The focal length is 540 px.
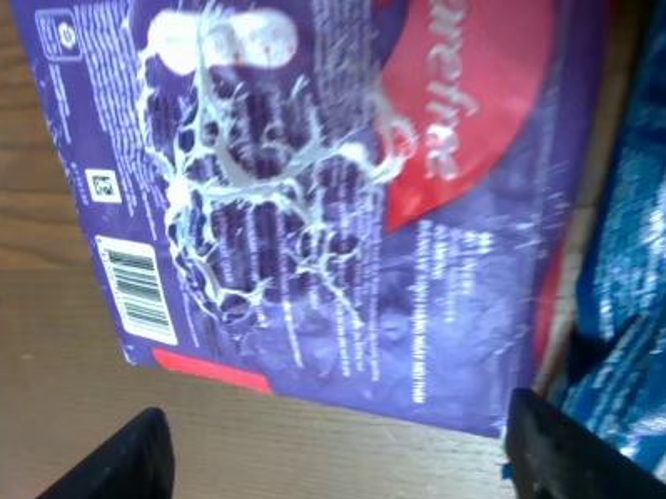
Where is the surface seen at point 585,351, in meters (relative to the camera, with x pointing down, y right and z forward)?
(0.029, 0.072, 0.156)

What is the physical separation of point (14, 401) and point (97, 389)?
76mm

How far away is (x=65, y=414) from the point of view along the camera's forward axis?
297 mm

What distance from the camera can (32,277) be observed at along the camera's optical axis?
0.248 metres

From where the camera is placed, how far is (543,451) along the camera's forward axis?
0.081 m

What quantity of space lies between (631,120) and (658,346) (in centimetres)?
5.7

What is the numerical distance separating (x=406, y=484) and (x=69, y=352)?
0.174 meters

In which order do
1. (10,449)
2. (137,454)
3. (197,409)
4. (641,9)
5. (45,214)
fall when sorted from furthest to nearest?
1. (10,449)
2. (197,409)
3. (45,214)
4. (641,9)
5. (137,454)

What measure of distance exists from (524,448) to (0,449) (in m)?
0.371

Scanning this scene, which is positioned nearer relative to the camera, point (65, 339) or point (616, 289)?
point (616, 289)

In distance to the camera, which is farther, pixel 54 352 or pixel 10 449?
pixel 10 449

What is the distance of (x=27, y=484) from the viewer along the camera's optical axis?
360 mm

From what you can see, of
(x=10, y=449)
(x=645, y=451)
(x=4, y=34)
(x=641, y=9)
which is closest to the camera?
(x=641, y=9)

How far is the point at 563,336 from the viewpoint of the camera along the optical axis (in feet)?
0.562

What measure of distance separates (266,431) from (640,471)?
0.199 metres

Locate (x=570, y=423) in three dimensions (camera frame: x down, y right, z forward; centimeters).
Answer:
(2.5, 3.4, 7.9)

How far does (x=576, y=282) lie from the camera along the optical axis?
158 millimetres

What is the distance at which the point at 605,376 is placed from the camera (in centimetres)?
14.9

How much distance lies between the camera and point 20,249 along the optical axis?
240mm

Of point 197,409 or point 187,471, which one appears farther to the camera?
point 187,471

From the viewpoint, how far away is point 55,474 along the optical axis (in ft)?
1.105

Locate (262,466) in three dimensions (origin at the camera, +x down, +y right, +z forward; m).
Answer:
(0.104, -0.034, 0.259)

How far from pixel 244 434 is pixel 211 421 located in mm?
17
